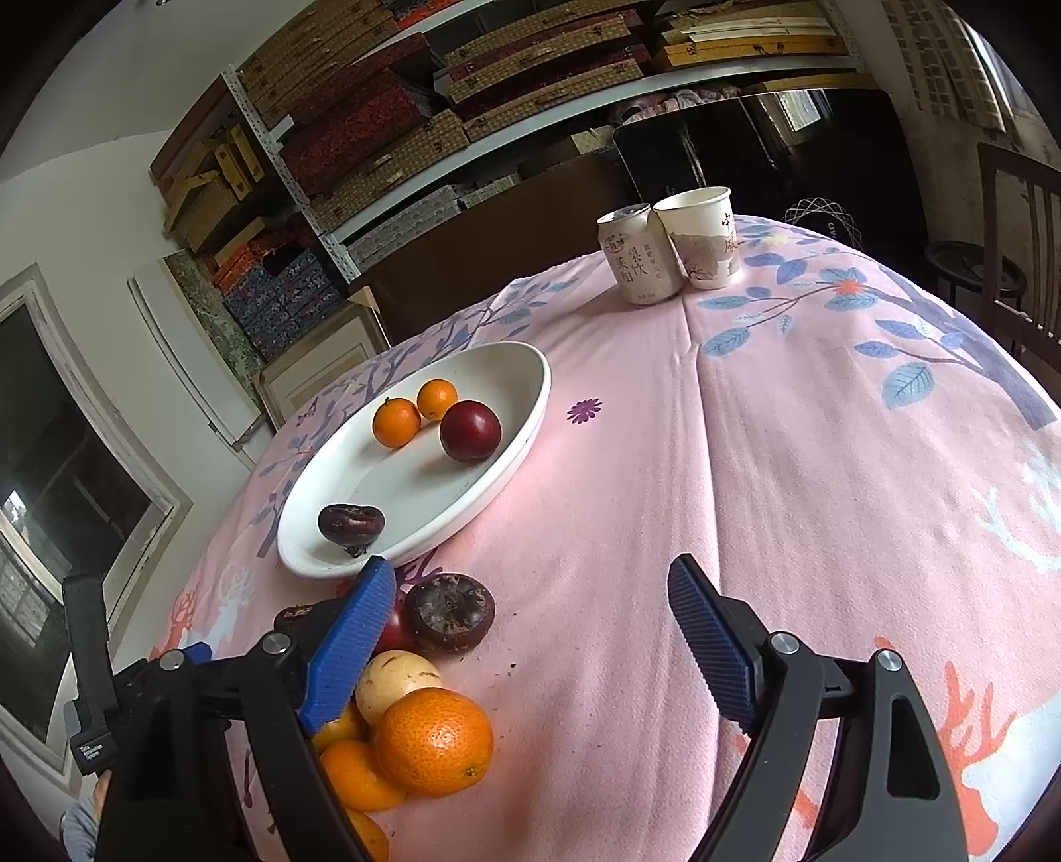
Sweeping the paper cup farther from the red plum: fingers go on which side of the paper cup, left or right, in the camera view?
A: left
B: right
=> A: left
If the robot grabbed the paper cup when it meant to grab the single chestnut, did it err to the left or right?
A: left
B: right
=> B: right
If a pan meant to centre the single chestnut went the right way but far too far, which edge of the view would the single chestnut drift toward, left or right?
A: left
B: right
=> B: right
